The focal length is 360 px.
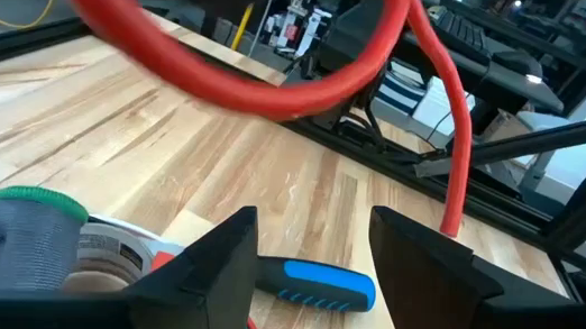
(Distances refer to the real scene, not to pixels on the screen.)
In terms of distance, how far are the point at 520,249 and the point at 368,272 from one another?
27.3 cm

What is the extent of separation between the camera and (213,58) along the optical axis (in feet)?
1.870

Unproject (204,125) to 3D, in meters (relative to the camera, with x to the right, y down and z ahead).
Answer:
(-0.110, -0.049, 0.447)

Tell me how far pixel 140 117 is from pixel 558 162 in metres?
1.898

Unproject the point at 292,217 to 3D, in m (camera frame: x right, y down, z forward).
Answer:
(-0.001, 0.055, 0.378)

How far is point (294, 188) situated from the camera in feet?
1.376

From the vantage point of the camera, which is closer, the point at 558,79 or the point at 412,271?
the point at 412,271

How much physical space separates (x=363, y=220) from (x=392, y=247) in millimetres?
343

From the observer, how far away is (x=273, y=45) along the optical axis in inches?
130.67

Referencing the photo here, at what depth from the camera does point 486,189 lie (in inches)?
22.34

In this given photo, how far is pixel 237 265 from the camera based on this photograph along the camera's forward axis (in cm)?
7.5

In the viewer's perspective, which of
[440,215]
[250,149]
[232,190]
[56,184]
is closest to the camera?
[56,184]

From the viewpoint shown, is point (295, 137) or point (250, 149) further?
point (295, 137)

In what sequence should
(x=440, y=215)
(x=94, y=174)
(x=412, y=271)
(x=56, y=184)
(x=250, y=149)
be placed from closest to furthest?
(x=412, y=271) < (x=56, y=184) < (x=94, y=174) < (x=250, y=149) < (x=440, y=215)

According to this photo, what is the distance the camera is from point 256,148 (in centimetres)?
45.1

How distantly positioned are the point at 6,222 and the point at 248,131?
33.2 cm

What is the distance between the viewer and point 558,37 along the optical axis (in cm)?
302.1

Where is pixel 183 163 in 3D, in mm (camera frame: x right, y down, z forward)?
(-116, -1, 377)

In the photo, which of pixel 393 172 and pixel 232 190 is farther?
pixel 393 172

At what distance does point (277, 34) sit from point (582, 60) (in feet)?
8.180

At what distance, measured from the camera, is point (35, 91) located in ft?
1.214

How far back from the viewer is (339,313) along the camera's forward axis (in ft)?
1.011

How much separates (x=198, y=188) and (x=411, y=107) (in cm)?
297.1
